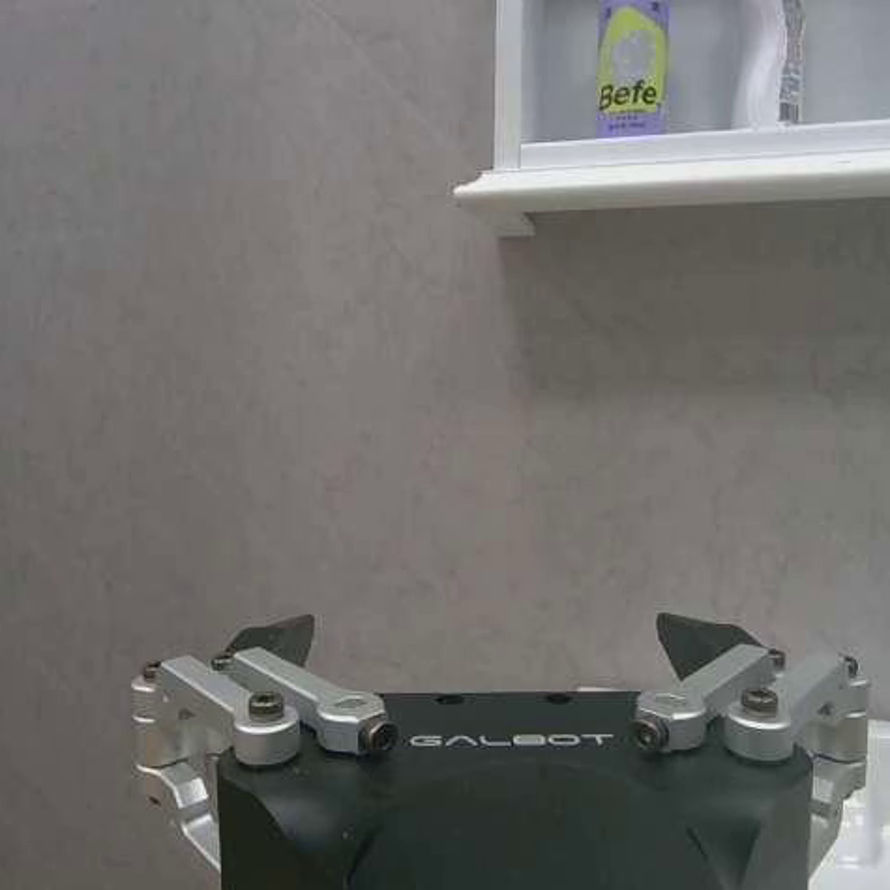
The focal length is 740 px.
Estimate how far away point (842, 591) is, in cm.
54.6
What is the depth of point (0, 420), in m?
0.742
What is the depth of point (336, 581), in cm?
66.4
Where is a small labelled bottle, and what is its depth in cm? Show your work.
Location: (636, 47)
Opposite edges: (598, 68), (667, 68)
Size in the image = 667 - 598 = 69 px
Physical size ≈ 4.5 cm
Depth = focal length · physical size / size in the image = 740 · 4.5 / 69 = 48.3 cm
